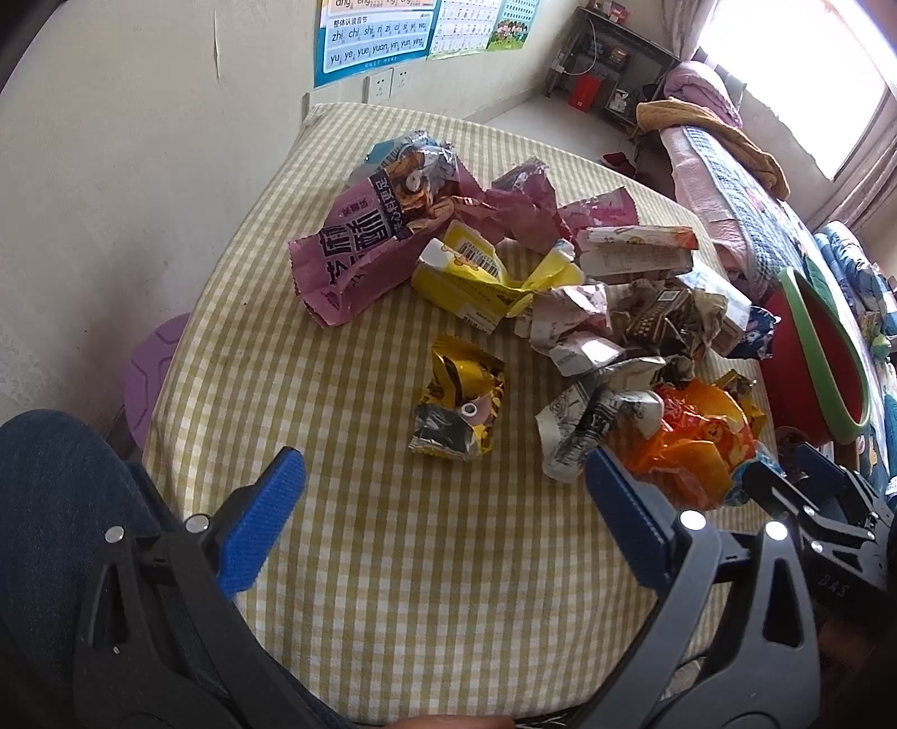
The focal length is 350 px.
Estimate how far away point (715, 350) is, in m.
0.23
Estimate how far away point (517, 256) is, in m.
0.26
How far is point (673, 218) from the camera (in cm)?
37.4
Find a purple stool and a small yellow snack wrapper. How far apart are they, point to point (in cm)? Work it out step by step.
Purple stool: at (157, 350), depth ≈ 36.9 cm
Small yellow snack wrapper: at (456, 411), depth ≈ 15.8 cm
Gap across the image ≈ 42.3 cm
Depth gap = 36.9 - 15.8 = 21.1 cm
Total distance = √(gap across the image² + depth gap²) = √(42.3² + 21.1²) = 47.3 cm
